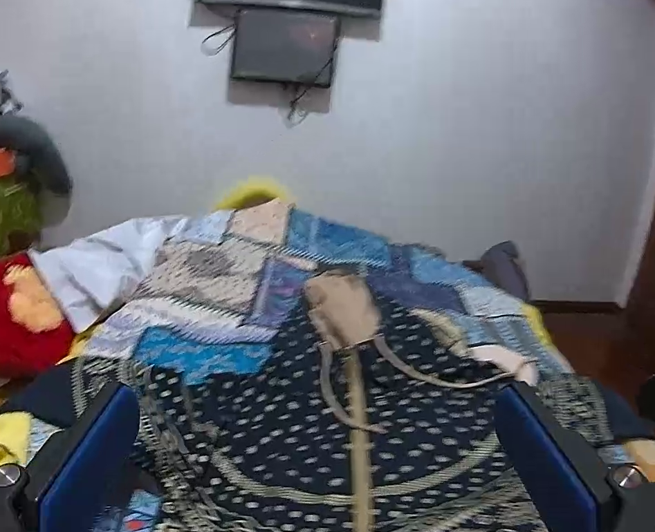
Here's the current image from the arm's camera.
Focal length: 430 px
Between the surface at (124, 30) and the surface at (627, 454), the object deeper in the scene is the surface at (124, 30).
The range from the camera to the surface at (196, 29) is 5 feet.
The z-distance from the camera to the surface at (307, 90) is 5 feet.
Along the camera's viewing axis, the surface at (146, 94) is 5 feet out.
